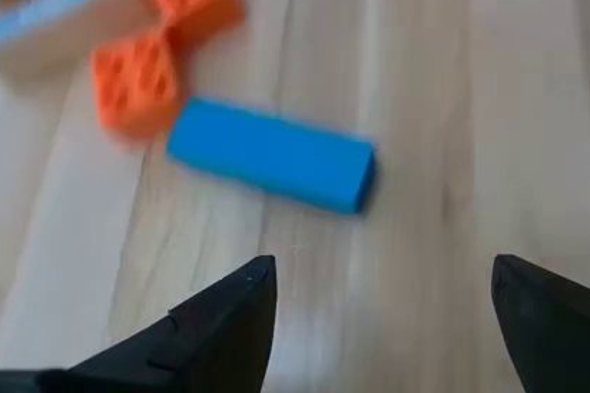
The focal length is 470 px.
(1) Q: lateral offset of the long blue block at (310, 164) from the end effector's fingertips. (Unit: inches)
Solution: 0.8 inches left
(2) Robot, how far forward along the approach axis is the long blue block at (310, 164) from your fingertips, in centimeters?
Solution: 6.0 centimeters
